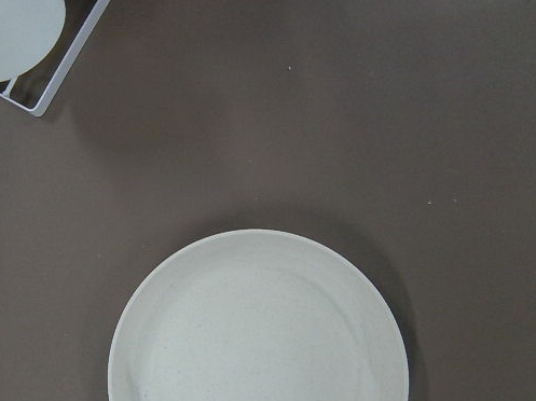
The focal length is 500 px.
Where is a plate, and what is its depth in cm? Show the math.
Location: (258, 364)
Endpoints: (109, 361), (406, 361)
Size in the image = 406 - 109 = 297 px
Actual size ~ 20.1 cm
Distance = focal length * actual size / size in the image = 500 * 20.1 / 297 = 33.8 cm
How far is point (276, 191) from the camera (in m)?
0.371
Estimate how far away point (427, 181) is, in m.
0.367
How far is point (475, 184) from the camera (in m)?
0.365
